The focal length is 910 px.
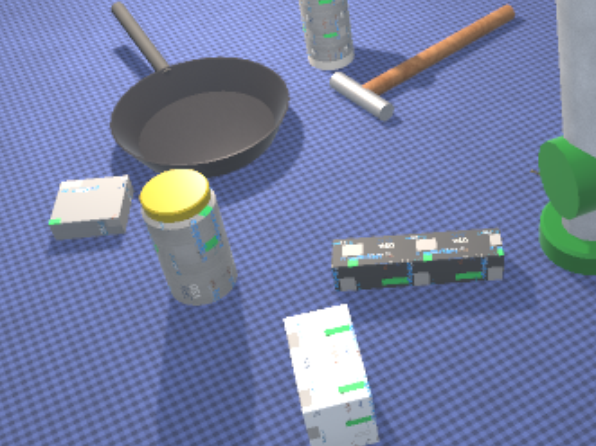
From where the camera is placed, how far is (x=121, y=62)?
4.772 ft

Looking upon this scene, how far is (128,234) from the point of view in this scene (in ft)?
3.830

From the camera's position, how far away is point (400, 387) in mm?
937

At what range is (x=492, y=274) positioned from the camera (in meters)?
1.014

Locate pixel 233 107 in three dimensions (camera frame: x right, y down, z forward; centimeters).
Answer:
(-8.9, -16.5, 132.5)

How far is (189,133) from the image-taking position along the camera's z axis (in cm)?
129.2

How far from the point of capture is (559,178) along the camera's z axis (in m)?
0.952

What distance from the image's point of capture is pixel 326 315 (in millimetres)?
920

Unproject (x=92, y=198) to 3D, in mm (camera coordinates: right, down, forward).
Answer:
(-250, -30, 1183)

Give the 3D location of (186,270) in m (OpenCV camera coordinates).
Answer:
(-0.118, 0.052, 1.016)

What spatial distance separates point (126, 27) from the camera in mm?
1406

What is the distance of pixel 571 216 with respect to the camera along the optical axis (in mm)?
951

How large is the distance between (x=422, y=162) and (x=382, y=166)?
52mm
